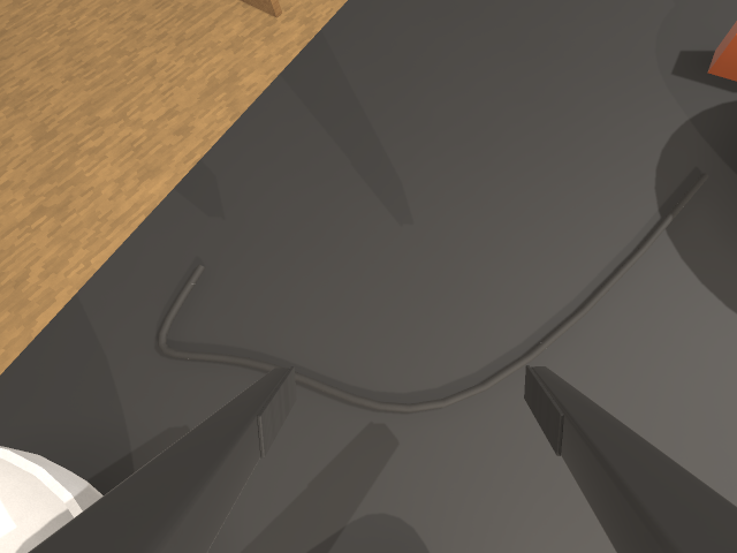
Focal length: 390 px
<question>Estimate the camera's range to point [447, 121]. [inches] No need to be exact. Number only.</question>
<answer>11</answer>
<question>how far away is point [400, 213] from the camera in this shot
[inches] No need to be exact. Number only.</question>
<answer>10</answer>
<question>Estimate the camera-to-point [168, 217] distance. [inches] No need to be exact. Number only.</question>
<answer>11</answer>
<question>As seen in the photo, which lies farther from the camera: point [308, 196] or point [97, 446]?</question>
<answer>point [308, 196]</answer>
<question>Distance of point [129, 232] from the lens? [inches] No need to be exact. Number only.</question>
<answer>43</answer>
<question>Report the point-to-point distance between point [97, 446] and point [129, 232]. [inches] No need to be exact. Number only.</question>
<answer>40</answer>
